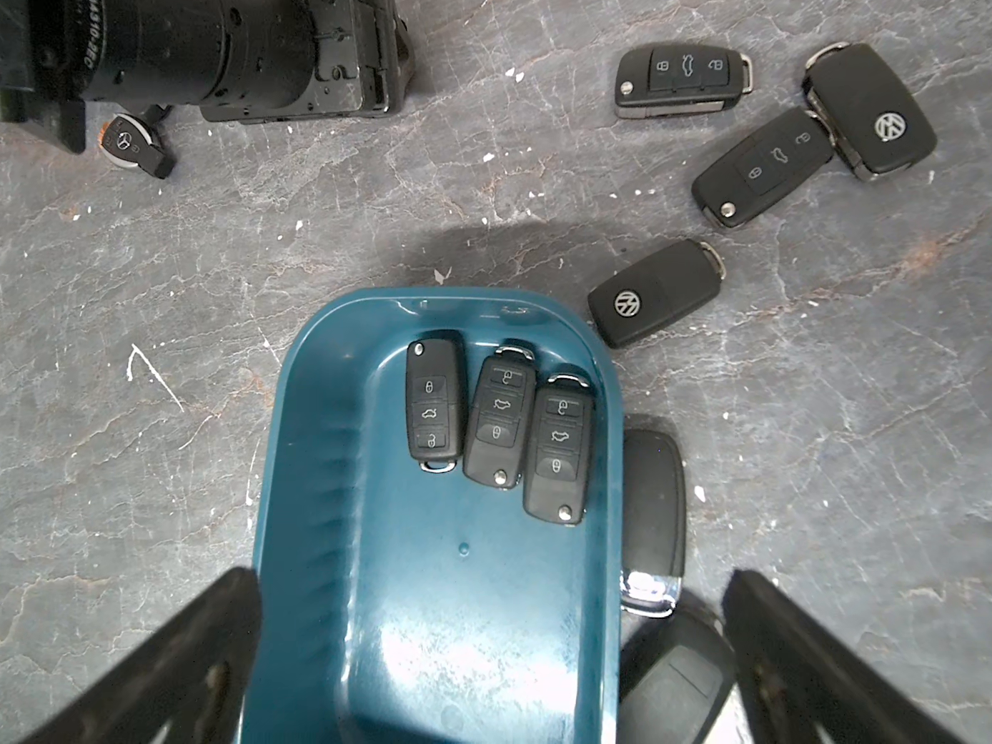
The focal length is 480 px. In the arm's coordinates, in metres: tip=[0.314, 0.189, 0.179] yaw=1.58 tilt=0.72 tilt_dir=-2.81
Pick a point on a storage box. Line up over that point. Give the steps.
Storage box: at (312, 495)
Going straight down, the gripper lands at: (582, 492)
Gap right in the image: about -0.139 m
Gap up in the image: about -0.005 m
Image right, in the arm's axes = (cos(yaw), sin(yaw)) = (cos(1.58), sin(1.58)) = (-0.009, 1.000)
Image up, in the arm's axes = (-sin(yaw), cos(yaw)) = (-1.000, -0.009)
Move = gap right * image right + gap up * image up = -0.139 * (-0.009, 1.000) + (-0.005) * (-1.000, -0.009) = (0.006, -0.139) m
New position = tip + move = (0.314, 0.189) + (0.006, -0.139) = (0.320, 0.050) m
Length of the move = sqrt(0.006^2 + (-0.139)^2) = 0.139 m
Lined up before moving (within 0.02 m)? 0.139 >= 0.02, so no
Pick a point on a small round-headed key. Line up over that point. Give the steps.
Small round-headed key: at (136, 147)
Going straight down, the gripper lands at: (582, 492)
Gap right in the image: about -0.323 m
Gap up in the image: about 0.217 m
Image right, in the arm's axes = (cos(yaw), sin(yaw)) = (cos(1.58), sin(1.58)) = (-0.009, 1.000)
Image up, in the arm's axes = (-sin(yaw), cos(yaw)) = (-1.000, -0.009)
Move = gap right * image right + gap up * image up = -0.323 * (-0.009, 1.000) + 0.217 * (-1.000, -0.009) = (-0.214, -0.325) m
New position = tip + move = (0.314, 0.189) + (-0.214, -0.325) = (0.100, -0.136) m
Length of the move = sqrt((-0.214)^2 + (-0.325)^2) = 0.389 m
Lined up before moving (within 0.02 m)? 0.389 >= 0.02, so no
